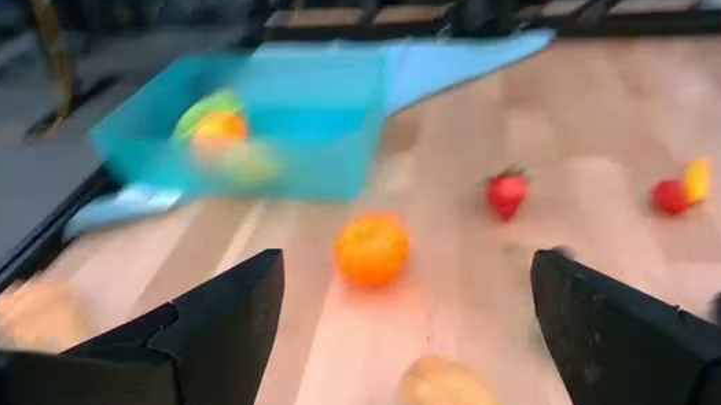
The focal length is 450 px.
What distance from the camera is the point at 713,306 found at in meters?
0.267

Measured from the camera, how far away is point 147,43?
347.4 centimetres

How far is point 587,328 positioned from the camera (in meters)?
0.082

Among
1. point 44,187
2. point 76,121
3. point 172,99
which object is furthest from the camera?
point 76,121

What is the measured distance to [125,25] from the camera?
3479 millimetres

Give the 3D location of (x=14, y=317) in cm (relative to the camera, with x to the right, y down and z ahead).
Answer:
(-20.2, 6.7, 26.3)

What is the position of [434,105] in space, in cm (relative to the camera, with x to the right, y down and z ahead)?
(8.7, -11.4, 51.4)

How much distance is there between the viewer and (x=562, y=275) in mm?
90

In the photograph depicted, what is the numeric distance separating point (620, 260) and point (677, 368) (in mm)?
283

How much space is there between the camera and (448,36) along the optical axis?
0.648 metres

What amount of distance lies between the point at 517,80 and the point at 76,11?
3976mm

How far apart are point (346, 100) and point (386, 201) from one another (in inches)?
7.14

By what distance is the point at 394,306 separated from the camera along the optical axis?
0.983 ft

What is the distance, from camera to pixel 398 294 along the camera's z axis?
0.308m

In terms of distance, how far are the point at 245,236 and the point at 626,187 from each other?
323 millimetres

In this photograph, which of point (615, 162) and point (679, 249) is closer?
point (679, 249)

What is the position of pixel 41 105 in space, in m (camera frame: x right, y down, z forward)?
(-1.966, -0.603, 2.745)

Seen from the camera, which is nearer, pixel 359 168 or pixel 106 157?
pixel 359 168

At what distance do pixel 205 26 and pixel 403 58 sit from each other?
10.072 feet

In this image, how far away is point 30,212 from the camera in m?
1.882

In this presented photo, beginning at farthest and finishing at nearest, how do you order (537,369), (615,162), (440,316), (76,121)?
(76,121)
(615,162)
(440,316)
(537,369)

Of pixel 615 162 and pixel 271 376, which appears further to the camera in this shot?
pixel 615 162

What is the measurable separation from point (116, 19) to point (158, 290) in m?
3.883
